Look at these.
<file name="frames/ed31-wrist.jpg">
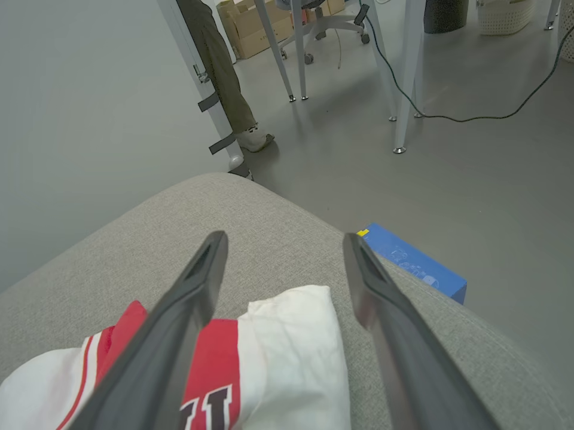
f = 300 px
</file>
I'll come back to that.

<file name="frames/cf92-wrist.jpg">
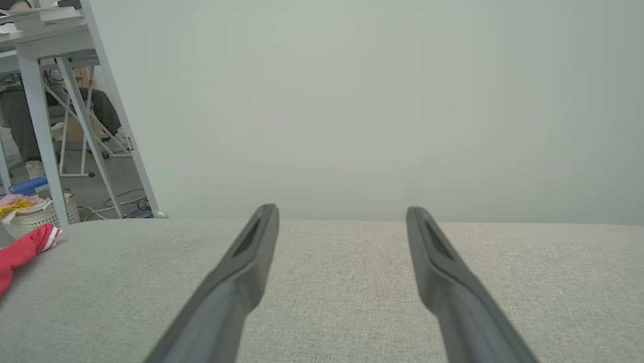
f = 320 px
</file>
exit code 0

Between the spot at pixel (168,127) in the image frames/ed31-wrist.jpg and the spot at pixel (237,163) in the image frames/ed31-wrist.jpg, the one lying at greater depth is the spot at pixel (237,163) in the image frames/ed31-wrist.jpg.
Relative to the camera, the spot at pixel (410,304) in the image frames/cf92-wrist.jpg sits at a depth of 309mm.
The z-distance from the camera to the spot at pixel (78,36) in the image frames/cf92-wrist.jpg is 919mm.
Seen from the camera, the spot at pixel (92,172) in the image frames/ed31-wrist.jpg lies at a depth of 542mm.
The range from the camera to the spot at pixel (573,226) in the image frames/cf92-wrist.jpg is 434mm.
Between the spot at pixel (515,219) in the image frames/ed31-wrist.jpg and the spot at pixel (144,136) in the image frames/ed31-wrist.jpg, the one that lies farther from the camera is the spot at pixel (515,219) in the image frames/ed31-wrist.jpg.
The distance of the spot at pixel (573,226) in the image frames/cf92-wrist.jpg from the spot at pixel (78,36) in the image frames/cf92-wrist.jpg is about 1250mm.
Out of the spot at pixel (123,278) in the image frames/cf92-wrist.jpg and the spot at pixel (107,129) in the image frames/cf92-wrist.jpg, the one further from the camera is the spot at pixel (107,129) in the image frames/cf92-wrist.jpg.
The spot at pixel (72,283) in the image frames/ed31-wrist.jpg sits 301mm from the camera.
